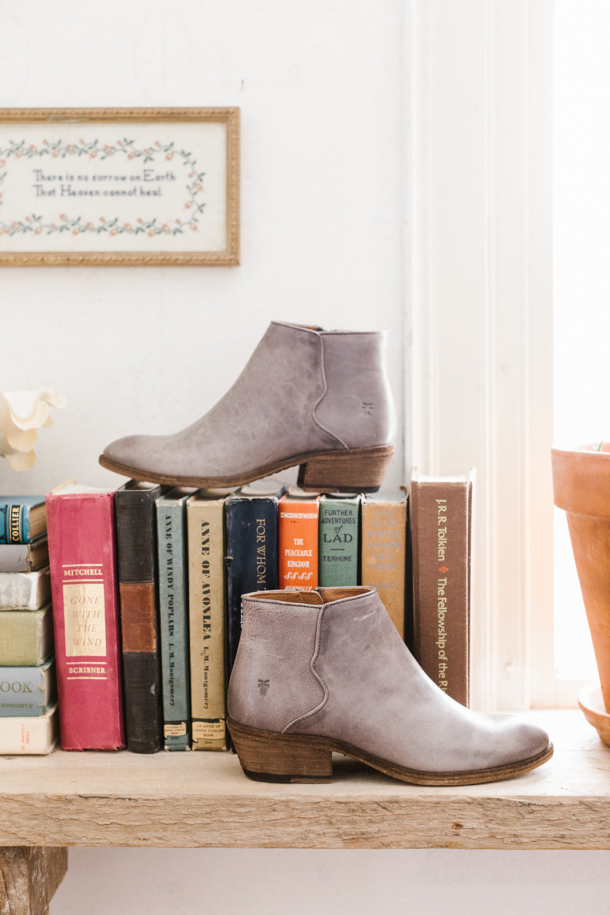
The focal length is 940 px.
I need the width of the light blue book spine at (175,617). No need to be exact.
The light blue book spine at (175,617) has a width of 1 inch.
From this photo, how wide is the pink book spine at (86,619)? No need to be exact.
Measured across, the pink book spine at (86,619) comes to 2 inches.
Let me know whether the black leather book spine at (139,614) exceeds 2 inches in width.
No
What is the direct line distance between the gray ankle boot at (357,700) and the pink book spine at (86,619)? No need to be exact.
Going straight from the gray ankle boot at (357,700) to the pink book spine at (86,619) covers 10 inches.
How long is the gray ankle boot at (357,700), as best you can tell? No need to be exact.
Lengthwise, the gray ankle boot at (357,700) comes in at around 10 inches.
Figure out the length of the cream book spine at (207,620). No need to be exact.
The estimated length of the cream book spine at (207,620) is 9 inches.
Tell me how long the pink book spine at (86,619) is, end to end. No need to be exact.
The actual length of the pink book spine at (86,619) is close to 8 inches.
